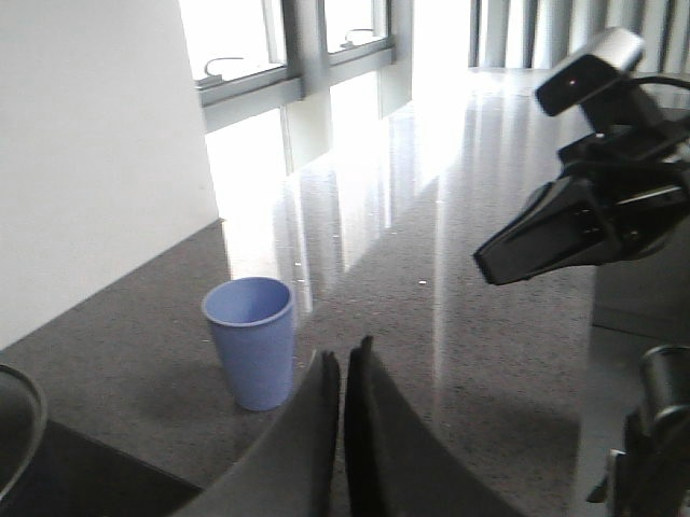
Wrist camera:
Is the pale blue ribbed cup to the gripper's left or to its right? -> left
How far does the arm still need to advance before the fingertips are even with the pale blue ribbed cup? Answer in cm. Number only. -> 36.4
